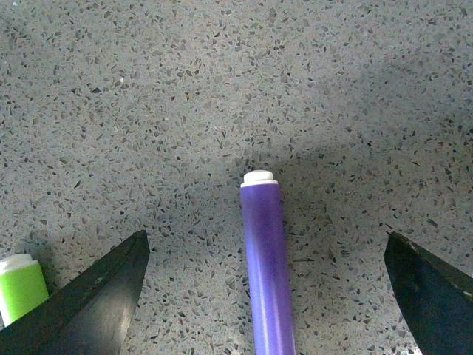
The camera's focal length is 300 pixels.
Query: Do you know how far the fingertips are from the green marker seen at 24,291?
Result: Estimated at 9.4 cm.
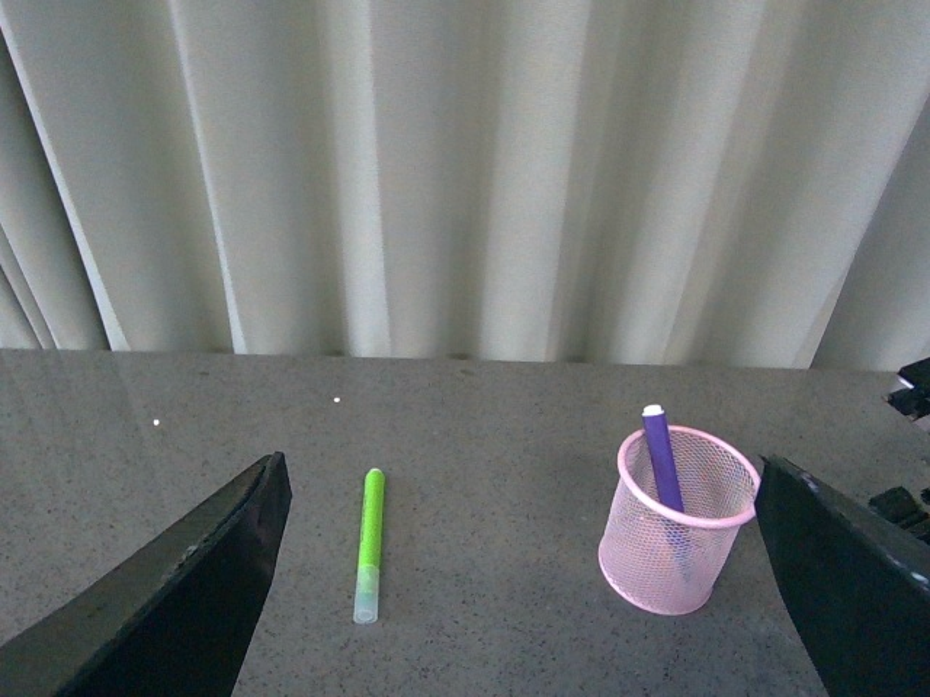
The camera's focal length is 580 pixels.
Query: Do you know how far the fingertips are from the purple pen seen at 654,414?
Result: Estimated at 30.9 cm.
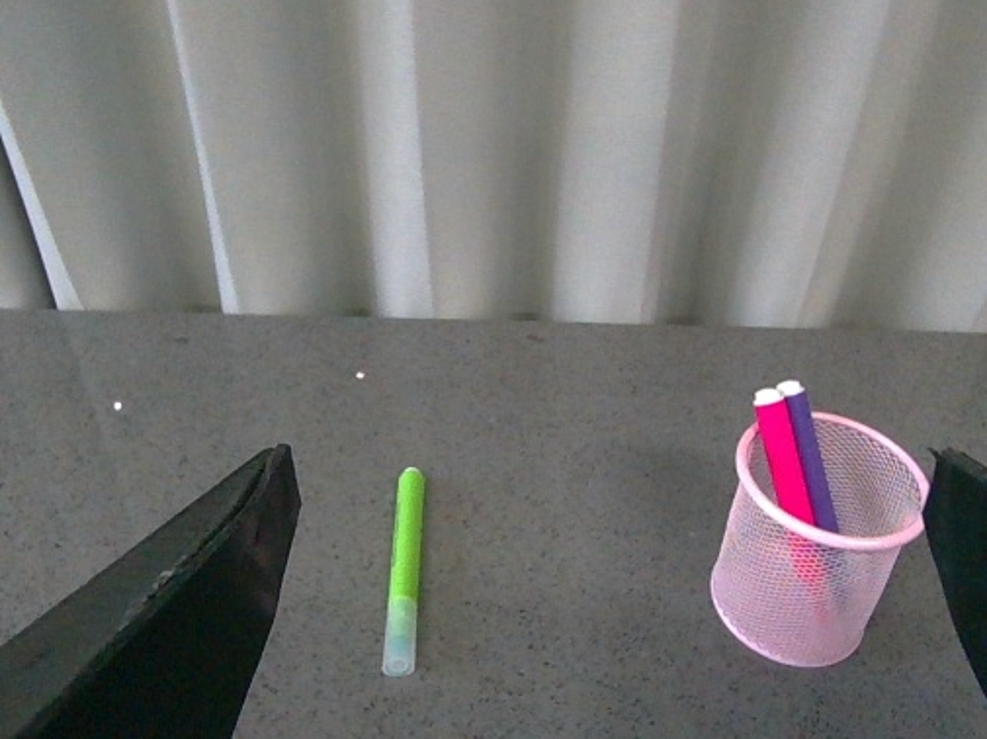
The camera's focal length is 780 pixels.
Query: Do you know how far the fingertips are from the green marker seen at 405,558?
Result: Estimated at 35.0 cm.
